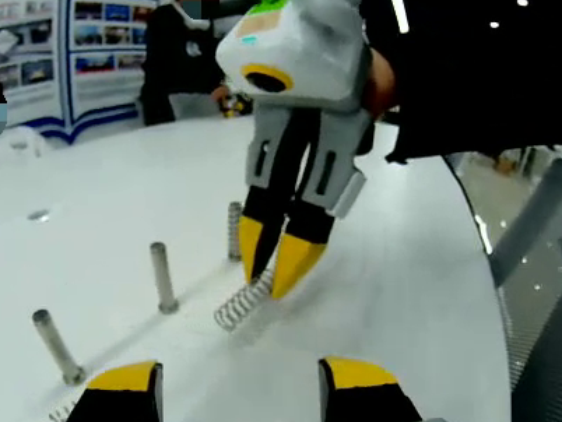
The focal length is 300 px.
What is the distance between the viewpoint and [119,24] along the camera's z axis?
183.2 centimetres

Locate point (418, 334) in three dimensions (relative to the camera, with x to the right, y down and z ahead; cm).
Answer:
(11.1, 9.3, 19.9)

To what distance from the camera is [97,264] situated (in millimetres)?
251

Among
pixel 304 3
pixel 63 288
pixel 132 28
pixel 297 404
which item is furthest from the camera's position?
pixel 132 28

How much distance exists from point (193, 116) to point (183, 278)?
129.6cm

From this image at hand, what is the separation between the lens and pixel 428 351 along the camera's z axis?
7.20 inches

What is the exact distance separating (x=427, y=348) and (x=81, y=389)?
241 mm

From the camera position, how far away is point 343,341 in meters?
0.195

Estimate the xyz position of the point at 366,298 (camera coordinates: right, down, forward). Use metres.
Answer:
(0.076, 0.073, 0.240)

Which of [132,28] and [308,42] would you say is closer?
[308,42]

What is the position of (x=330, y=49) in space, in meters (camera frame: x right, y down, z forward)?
(0.027, -0.078, 0.129)

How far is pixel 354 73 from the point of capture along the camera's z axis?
0.142 metres

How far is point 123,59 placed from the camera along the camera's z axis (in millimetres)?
2001

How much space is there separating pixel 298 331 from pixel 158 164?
52.0 cm

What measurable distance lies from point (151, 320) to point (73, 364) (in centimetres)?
7.3

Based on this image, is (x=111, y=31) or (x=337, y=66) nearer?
(x=337, y=66)

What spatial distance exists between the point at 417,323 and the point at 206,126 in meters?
1.079

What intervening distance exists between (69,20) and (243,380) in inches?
97.23

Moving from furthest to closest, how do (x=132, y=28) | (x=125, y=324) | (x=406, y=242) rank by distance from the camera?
(x=132, y=28) → (x=406, y=242) → (x=125, y=324)

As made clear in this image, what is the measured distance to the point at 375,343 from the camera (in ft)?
0.633

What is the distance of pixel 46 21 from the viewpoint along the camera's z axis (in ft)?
4.131

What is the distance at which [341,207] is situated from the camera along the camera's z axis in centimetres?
17.0

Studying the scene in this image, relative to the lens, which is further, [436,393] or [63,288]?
[63,288]
